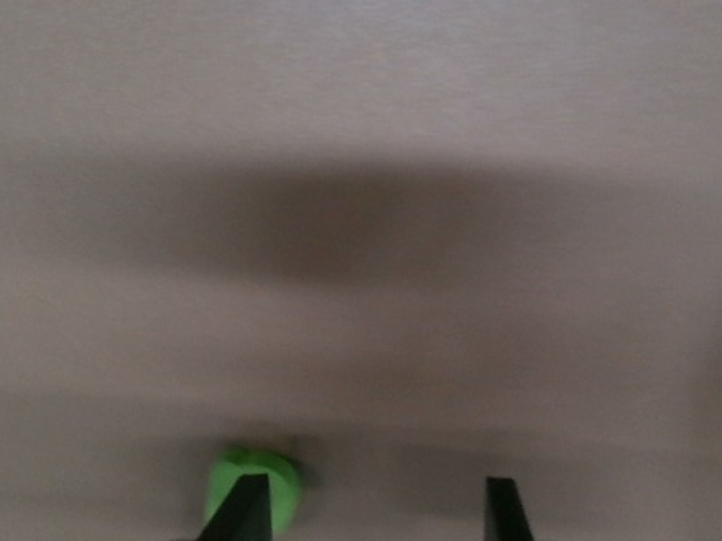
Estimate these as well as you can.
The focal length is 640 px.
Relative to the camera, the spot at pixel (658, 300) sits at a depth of 0.169 m.
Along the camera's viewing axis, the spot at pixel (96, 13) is 0.163 m out.
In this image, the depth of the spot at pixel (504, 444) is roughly 0.182 m.
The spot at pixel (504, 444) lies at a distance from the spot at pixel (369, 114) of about 0.101 m.
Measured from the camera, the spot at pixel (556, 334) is 0.174 m away.
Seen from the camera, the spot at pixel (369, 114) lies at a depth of 0.164 m.
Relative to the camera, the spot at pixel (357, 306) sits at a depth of 0.176 m.
